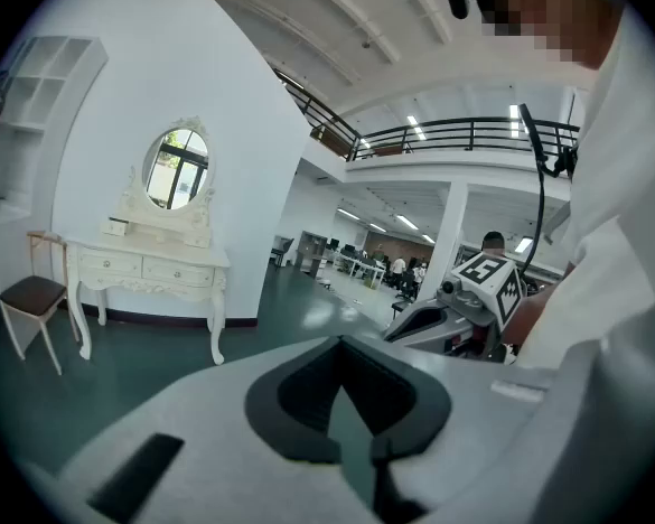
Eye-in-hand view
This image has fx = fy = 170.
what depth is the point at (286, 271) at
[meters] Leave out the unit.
4.525
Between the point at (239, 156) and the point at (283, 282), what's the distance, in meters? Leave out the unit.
2.696
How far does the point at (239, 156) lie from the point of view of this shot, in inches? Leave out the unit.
47.5
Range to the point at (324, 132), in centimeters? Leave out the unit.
346.5
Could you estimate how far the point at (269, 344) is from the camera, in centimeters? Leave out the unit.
155.6
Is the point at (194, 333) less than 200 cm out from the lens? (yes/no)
Yes.
